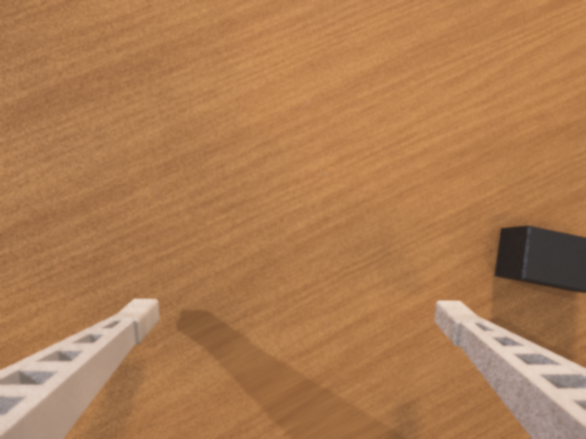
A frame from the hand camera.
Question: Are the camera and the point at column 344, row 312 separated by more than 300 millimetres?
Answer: No

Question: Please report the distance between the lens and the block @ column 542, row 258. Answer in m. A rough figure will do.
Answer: 0.13 metres

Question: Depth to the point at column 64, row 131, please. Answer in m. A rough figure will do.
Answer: 0.13 metres

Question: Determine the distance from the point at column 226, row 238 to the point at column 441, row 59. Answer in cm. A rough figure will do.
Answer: 11 centimetres

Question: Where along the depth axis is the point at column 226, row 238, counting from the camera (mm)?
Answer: 135 millimetres

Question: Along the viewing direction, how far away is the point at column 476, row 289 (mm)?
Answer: 142 millimetres

